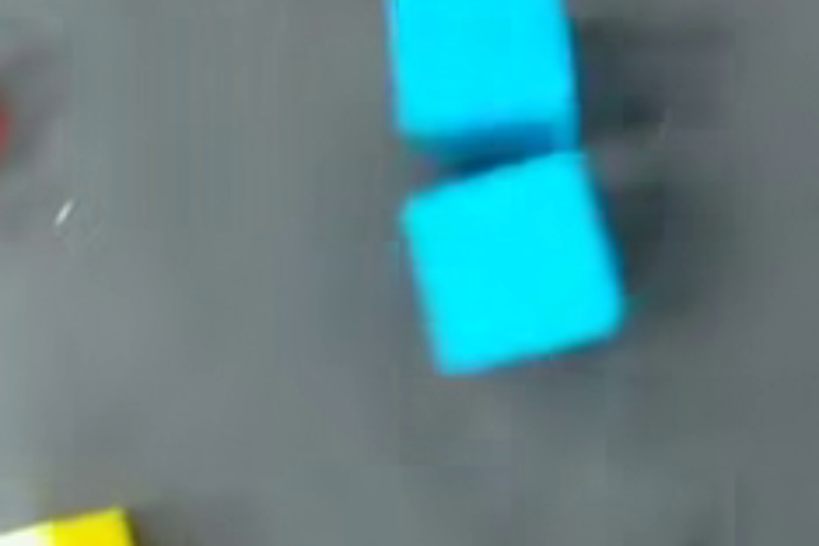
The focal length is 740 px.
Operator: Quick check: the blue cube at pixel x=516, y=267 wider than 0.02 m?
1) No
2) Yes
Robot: 2)
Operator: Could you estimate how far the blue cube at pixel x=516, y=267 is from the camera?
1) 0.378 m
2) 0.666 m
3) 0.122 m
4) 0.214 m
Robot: 3)
